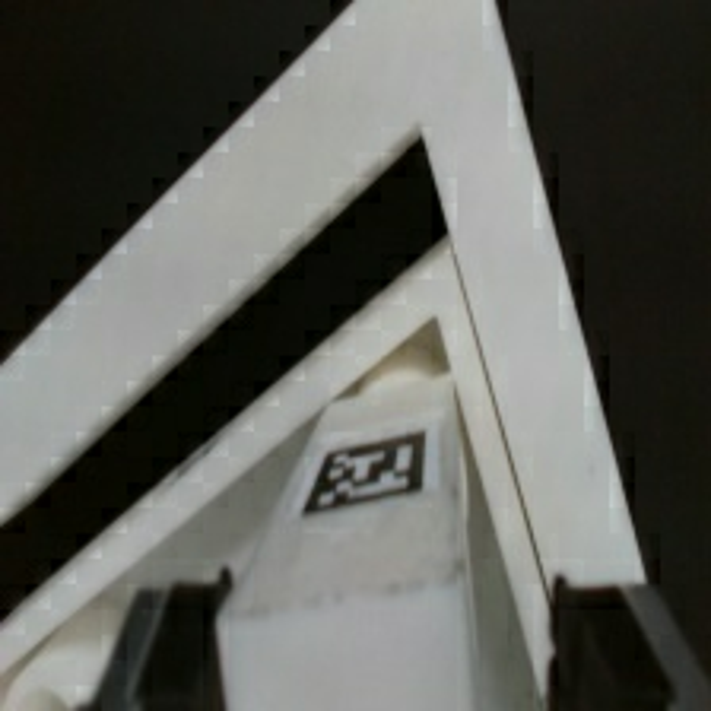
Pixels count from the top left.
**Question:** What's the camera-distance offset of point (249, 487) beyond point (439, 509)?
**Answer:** 85 millimetres.

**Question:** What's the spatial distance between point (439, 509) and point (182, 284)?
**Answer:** 81 millimetres.

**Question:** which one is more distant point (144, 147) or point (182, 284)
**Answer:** Point (144, 147).

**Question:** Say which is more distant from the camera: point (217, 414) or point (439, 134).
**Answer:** Point (217, 414).

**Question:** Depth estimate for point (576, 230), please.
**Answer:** 134 millimetres.

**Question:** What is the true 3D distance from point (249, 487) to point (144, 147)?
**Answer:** 66 millimetres.

